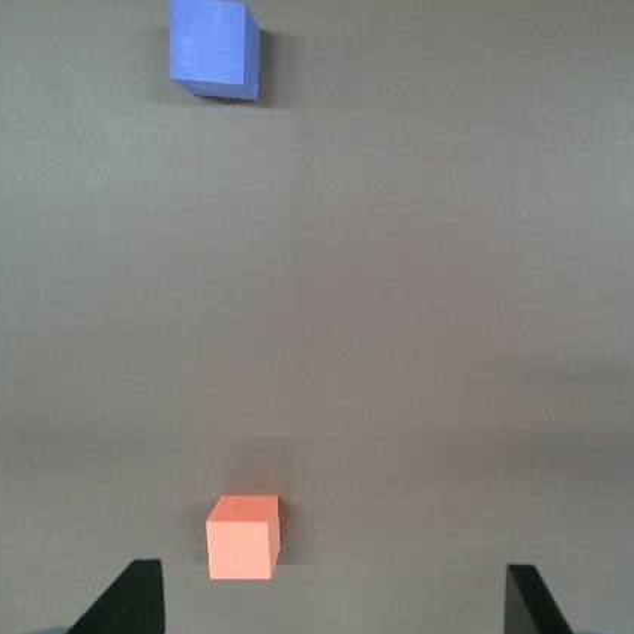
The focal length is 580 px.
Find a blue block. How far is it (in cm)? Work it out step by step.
Pixel: (215, 36)
Endpoints: (170, 50), (259, 50)
Size in the image = 259 - 170 = 89 px
Actual size ≈ 7.2 cm
Depth = focal length * actual size / size in the image = 580 * 7.2 / 89 = 46.9 cm
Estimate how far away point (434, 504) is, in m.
0.617
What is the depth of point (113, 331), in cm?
57.1
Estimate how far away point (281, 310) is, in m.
0.569
